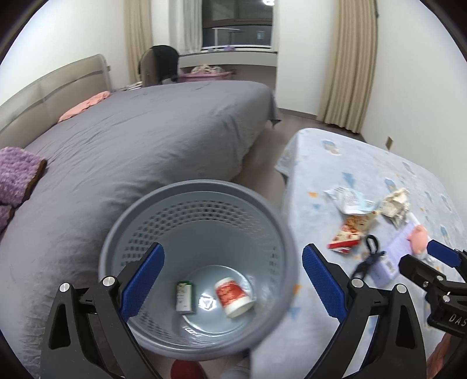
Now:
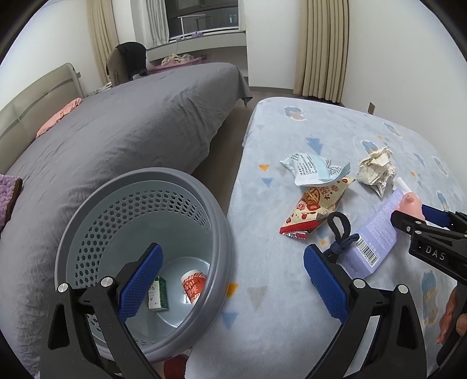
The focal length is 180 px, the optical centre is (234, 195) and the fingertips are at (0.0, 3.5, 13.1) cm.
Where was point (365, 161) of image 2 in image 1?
[388, 198]
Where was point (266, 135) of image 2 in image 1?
[310, 165]
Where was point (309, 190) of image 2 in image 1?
[349, 217]
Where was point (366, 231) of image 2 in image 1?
[388, 250]
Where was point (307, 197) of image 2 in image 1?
[348, 222]
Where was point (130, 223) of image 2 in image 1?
[177, 227]
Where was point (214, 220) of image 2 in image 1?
[280, 233]
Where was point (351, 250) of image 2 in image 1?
[378, 262]
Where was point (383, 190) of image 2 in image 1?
[399, 222]
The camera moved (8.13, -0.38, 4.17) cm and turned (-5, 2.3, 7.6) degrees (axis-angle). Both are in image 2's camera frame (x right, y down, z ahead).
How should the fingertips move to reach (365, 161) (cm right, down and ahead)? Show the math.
Same point in image 1: (388, 198)
Lens distortion: too large to triangulate
Depth ≈ 20.9 cm
Right of the camera ≈ 19.5 cm
Down from the camera ≈ -5.1 cm
From the fingertips = (right, down, depth) − fingertips = (19.5, -5.1, 20.9) − (0.0, 3.5, 13.1) = (19.5, -8.6, 7.8) cm
Is that point where the fingertips would close? no
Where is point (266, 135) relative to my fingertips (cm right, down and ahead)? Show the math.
Same point in image 1: (310, 165)
Lens distortion: too large to triangulate
Depth ≈ 32.3 cm
Right of the camera ≈ 6.0 cm
Down from the camera ≈ -11.3 cm
From the fingertips = (right, down, depth) − fingertips = (6.0, -11.3, 32.3) − (0.0, 3.5, 13.1) = (6.0, -14.8, 19.2) cm
Is that point where the fingertips would close? no
